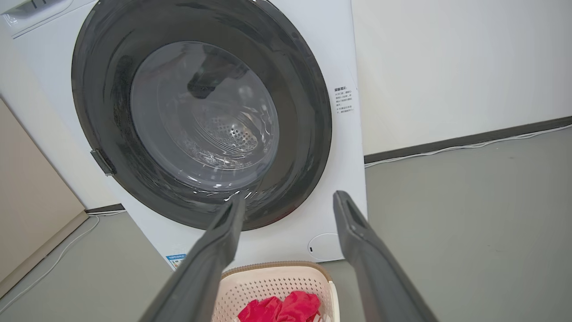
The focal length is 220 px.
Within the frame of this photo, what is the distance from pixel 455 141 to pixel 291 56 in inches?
35.27

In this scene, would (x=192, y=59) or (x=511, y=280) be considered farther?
(x=511, y=280)

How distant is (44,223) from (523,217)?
191.8 centimetres

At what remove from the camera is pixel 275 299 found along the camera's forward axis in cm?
55.0

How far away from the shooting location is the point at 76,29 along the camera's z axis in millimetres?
371

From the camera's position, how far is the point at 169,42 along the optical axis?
14.06 inches

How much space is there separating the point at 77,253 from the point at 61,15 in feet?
3.764

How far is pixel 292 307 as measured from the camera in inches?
18.93

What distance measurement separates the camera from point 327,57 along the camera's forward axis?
37.8cm

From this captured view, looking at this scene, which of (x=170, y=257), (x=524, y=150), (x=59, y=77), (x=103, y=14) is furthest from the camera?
(x=524, y=150)

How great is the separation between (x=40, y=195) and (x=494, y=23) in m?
2.018

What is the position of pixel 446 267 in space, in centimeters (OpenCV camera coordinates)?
(40.6, 26.6, 54.1)

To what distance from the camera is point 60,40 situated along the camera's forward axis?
1.247ft

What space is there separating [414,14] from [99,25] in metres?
0.816

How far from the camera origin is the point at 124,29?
13.36 inches

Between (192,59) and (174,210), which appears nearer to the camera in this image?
(192,59)

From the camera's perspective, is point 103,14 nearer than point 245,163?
Yes

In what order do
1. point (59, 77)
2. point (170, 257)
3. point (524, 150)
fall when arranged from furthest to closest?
point (524, 150) → point (170, 257) → point (59, 77)

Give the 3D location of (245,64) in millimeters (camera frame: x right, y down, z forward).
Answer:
(-70, -171, 385)

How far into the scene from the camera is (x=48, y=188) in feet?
3.492

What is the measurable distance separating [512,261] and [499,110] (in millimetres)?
613

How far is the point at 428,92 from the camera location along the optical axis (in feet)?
2.630

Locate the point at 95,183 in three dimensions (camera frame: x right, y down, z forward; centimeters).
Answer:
(-101.1, 11.4, 114.1)
